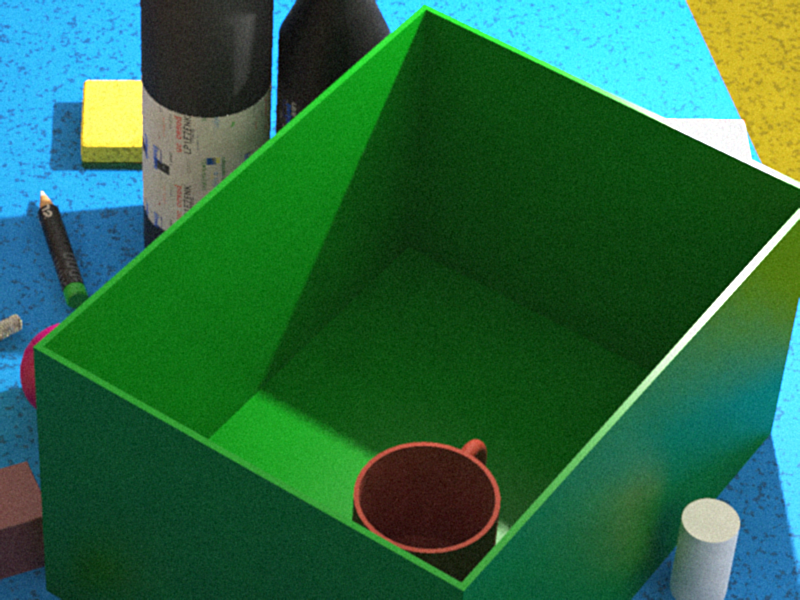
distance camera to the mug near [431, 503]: 1.84 metres
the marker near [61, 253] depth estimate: 2.02 metres
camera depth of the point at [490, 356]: 1.98 metres
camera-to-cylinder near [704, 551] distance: 1.80 metres
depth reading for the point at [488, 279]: 2.03 metres
